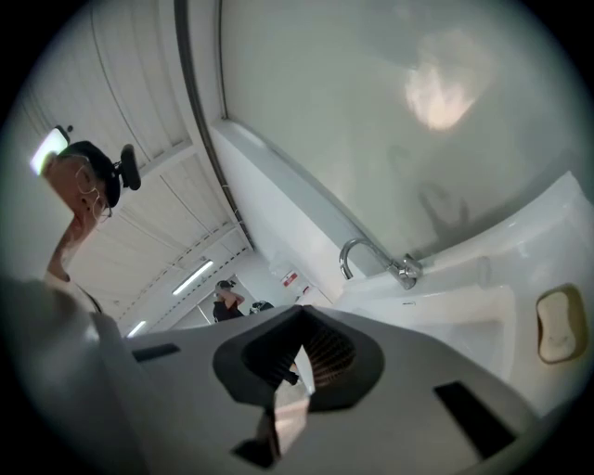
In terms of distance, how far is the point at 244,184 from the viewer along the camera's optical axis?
124.4 cm

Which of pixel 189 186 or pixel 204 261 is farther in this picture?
pixel 204 261

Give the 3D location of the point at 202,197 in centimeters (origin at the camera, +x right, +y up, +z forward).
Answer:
(-155.0, 62.8, 193.7)

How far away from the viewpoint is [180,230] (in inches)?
80.18

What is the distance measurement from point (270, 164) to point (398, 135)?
0.716m

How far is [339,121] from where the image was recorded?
1.399 ft

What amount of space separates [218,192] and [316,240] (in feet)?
6.016

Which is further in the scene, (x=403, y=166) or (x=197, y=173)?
(x=197, y=173)

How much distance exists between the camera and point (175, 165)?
4.129 feet

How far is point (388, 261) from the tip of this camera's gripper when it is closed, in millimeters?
405

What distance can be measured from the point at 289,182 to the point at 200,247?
2953 mm

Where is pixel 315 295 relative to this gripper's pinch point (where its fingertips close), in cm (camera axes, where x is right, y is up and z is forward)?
(18.2, -64.1, 146.6)

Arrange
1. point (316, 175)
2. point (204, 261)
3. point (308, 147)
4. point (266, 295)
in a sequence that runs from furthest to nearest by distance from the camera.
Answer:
1. point (266, 295)
2. point (204, 261)
3. point (316, 175)
4. point (308, 147)

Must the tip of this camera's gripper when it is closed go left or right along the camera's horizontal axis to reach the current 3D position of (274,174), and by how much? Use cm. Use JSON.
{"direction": "left", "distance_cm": 14.9}

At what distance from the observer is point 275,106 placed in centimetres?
57.7

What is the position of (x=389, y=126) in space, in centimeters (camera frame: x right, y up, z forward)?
(27.1, 33.5, 32.0)

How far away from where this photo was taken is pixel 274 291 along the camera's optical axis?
4057 mm

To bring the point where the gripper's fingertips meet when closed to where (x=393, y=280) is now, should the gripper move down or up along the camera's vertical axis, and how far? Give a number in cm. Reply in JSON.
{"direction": "down", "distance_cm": 11.7}

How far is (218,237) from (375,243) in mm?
3096

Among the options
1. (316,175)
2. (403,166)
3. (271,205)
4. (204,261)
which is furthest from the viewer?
(204,261)

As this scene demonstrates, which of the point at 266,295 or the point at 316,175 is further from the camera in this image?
the point at 266,295

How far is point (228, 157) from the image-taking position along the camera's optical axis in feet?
3.652

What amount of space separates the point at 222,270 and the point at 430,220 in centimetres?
520.9

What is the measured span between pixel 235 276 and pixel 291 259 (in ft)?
12.141

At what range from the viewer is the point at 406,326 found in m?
0.381

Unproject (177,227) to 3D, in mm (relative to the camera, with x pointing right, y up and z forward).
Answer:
(-2084, 149, 1949)

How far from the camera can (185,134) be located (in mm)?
1049
